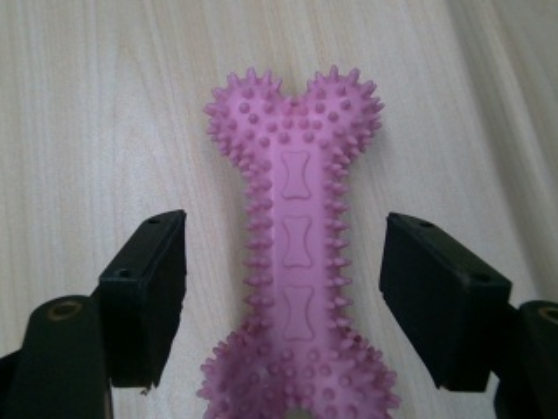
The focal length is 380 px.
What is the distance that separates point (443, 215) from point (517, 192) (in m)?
0.028

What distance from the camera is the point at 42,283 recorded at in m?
0.140

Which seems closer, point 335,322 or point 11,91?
point 335,322

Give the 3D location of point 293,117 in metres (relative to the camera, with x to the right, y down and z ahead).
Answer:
(0.004, -0.030, 0.123)

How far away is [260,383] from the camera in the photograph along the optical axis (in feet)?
0.354

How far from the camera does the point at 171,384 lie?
0.134 m

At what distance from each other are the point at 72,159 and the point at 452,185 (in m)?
0.149

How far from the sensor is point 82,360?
0.053 m

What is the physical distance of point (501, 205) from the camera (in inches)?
5.72

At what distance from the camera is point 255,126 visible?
12.2cm

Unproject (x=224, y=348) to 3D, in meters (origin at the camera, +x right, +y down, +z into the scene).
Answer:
(-0.017, 0.042, 0.115)

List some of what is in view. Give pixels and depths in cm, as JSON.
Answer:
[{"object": "pink spiked bone toy", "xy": [295, 262], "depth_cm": 11.4}]

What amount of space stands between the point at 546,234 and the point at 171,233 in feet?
0.438

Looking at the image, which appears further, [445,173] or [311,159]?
[445,173]

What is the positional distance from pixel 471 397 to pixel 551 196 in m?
0.078

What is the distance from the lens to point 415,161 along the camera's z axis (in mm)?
148

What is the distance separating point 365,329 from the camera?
13.8 centimetres
